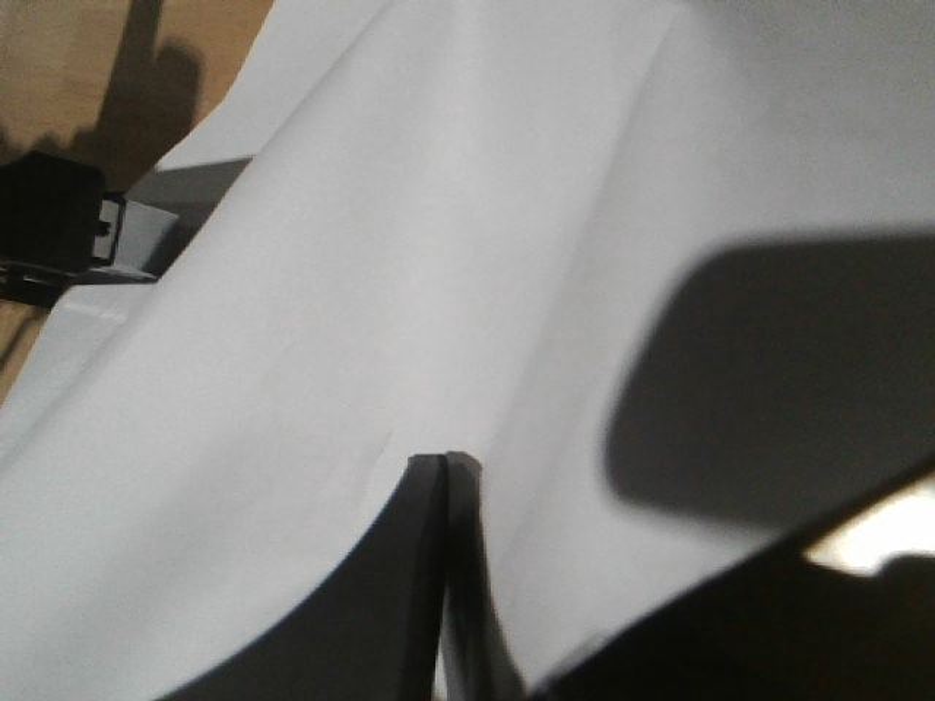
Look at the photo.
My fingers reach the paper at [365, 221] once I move 2.3 centimeters to the left, 3.5 centimeters up and 6.3 centimeters forward.
